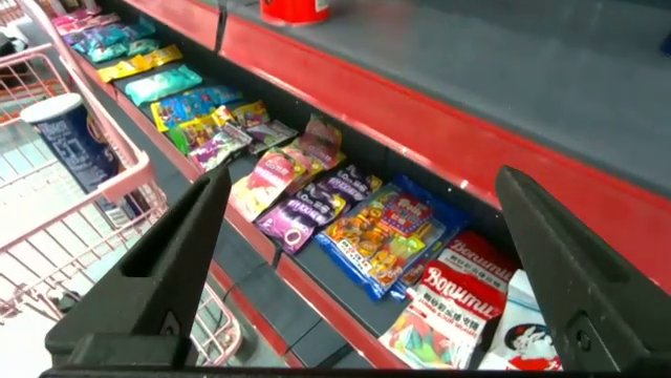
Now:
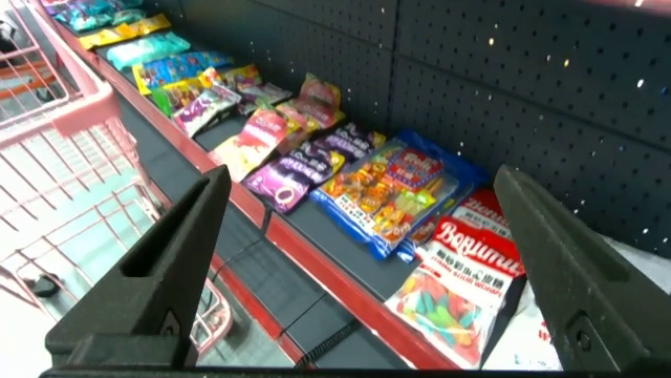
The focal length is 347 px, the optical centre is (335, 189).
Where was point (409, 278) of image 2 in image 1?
[400, 317]
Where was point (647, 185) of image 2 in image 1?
hidden
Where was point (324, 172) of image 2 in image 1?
[327, 214]
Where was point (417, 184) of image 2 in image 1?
[409, 229]
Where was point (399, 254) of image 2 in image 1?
[393, 293]
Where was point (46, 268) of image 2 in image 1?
[69, 287]
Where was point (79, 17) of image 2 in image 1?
[96, 48]
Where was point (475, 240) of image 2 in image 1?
[456, 285]
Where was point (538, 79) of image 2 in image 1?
hidden
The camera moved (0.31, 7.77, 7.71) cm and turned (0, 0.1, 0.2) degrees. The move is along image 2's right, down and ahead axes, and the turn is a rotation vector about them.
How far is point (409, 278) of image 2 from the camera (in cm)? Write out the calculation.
In image 1: (400, 317)
Lens distortion: small
Without the rotation = (400, 317) rotated by (0, -0.1, -0.2) degrees = (400, 317)
Parallax in y = 317 - 278 = 39 px
Pixels from centre = 317 - 189 = 128 px
Depth = (focal length * move down - pixels from centre * move ahead) / parallax = (347 * 7.77 - 128 * 7.71) / 39 = (2696.19 - 986.88) / 39 = 1709.31 / 39 = 43.8 cm
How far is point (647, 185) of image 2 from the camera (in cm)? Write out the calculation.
In image 1: hidden, so can't triangulate
Estimated depth ≈ 41.6 cm
